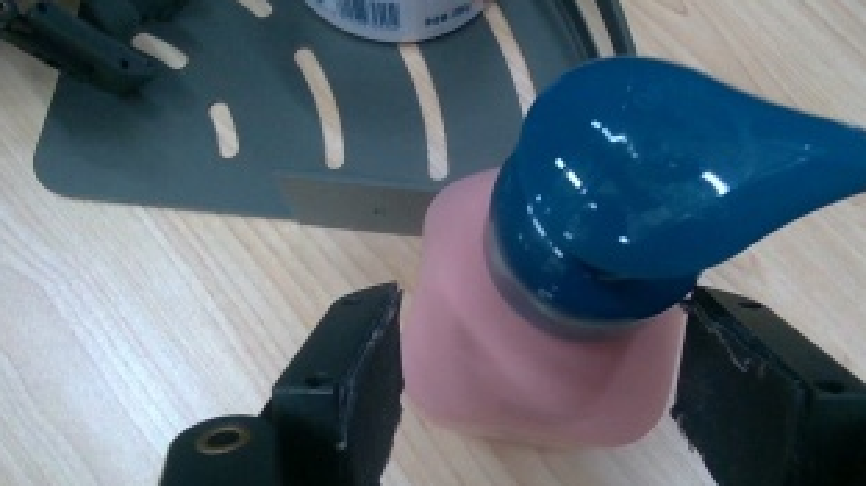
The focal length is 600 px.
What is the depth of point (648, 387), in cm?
13.6
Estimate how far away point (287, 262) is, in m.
0.222
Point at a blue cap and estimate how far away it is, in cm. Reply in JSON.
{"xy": [661, 168], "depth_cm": 8.3}
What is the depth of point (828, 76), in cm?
26.1
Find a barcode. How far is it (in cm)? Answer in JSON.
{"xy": [370, 12], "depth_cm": 22.8}
